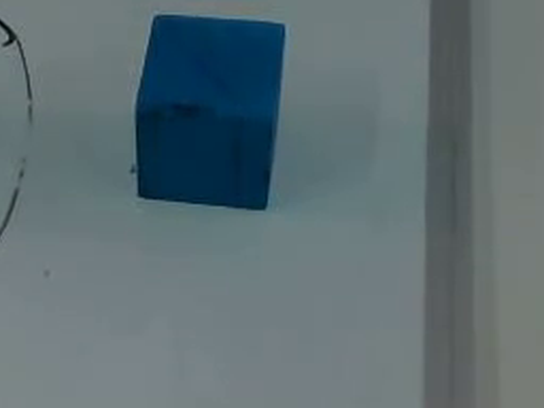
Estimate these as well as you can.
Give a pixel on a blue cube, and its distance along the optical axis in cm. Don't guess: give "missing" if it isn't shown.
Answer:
x=209, y=109, 44.1 centimetres
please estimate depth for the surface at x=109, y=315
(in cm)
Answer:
~44.6 centimetres.
